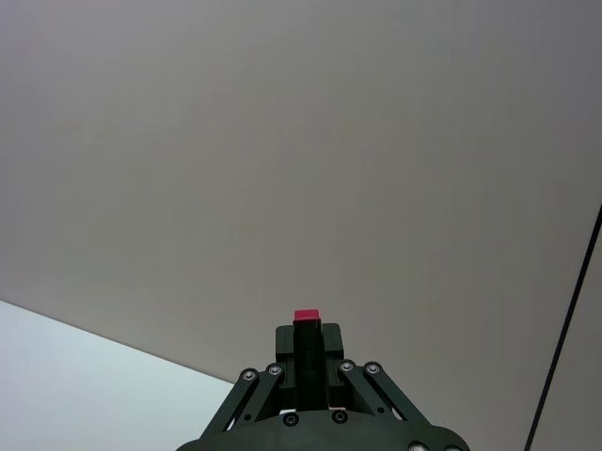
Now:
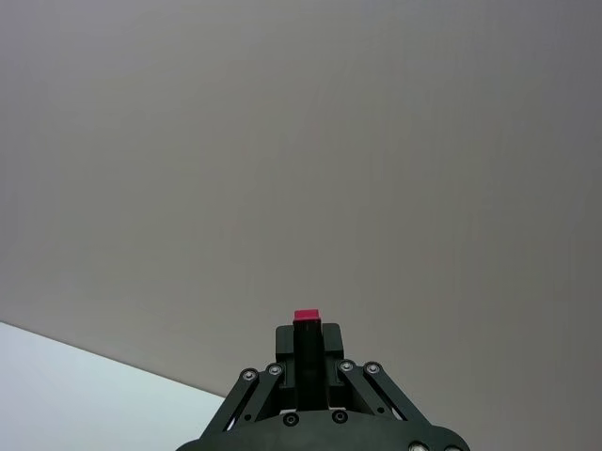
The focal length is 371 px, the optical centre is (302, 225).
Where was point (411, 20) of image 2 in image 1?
[364, 33]
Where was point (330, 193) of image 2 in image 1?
[295, 186]
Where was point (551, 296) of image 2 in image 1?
[483, 280]
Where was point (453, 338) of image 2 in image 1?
[402, 315]
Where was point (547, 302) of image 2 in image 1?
[480, 285]
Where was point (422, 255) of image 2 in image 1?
[376, 243]
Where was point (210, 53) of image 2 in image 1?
[183, 57]
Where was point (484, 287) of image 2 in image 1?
[428, 271]
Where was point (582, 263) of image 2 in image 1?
[509, 253]
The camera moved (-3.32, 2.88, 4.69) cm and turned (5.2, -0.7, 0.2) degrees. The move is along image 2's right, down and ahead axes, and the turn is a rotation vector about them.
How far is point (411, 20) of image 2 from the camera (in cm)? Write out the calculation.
Same point in image 1: (364, 33)
Lens distortion: small
Without the rotation = (364, 33) rotated by (-5.2, 0.7, -0.2) degrees = (365, 73)
Parallax in y = 73 - 20 = 53 px
Pixels from centre = 73 - 225 = -152 px
Depth = (focal length · move down - pixels from centre · move ahead) / parallax = (371 · 2.88 - (-152) · 4.69) / 53 = (1068.48 - (-712.88)) / 53 = 1781.36 / 53 = 33.6 cm
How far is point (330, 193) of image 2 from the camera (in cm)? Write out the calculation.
Same point in image 1: (295, 186)
Lens distortion: small
Without the rotation = (295, 186) rotated by (-5.2, 0.7, -0.2) degrees = (299, 220)
Parallax in x = 299 - 330 = -31 px
Pixels from centre = 299 - 302 = -3 px
Depth = (focal length · move right - pixels from centre · move ahead) / parallax = (371 · (-3.32) - (-3) · 4.69) / (-31) = (-1231.72 - (-14.07)) / (-31) = -1217.65 / (-31) = 39.3 cm
